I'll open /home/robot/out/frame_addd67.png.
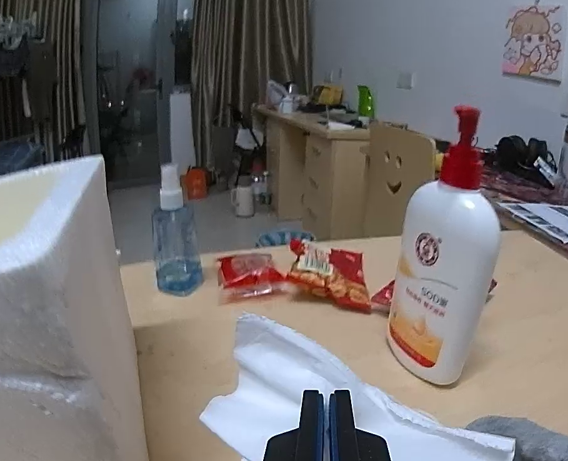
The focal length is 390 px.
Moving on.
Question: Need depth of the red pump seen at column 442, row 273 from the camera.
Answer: 23.0 centimeters.

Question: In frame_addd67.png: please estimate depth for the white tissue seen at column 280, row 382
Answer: 11.9 centimeters.

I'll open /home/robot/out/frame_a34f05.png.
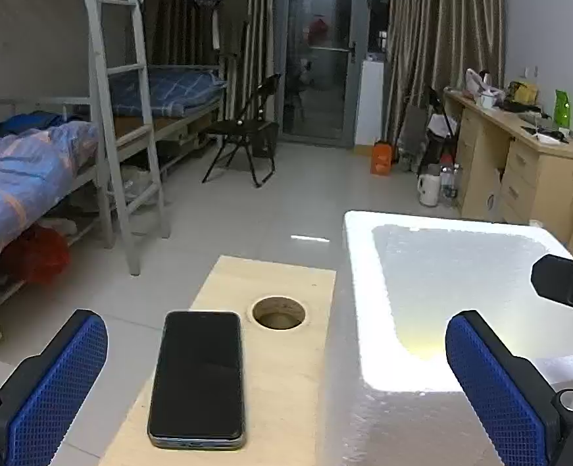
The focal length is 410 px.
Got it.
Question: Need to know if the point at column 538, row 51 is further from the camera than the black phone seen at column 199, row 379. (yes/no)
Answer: Yes.

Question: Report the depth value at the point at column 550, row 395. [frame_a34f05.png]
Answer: 7.2 centimeters.

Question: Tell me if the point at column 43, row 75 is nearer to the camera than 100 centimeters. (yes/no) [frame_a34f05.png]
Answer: No.

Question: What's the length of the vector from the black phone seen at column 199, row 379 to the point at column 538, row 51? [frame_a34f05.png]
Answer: 309.2 centimeters.

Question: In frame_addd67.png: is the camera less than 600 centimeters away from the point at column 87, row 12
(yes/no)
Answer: Yes.

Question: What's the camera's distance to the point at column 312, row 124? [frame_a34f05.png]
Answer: 376.4 centimeters.

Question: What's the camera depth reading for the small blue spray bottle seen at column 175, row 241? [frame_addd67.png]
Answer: 36.2 centimeters.

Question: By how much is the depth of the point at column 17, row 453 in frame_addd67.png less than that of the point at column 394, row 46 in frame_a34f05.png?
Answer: 302.9 centimeters.

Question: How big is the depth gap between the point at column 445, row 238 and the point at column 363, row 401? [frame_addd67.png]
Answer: 10.6 centimeters.

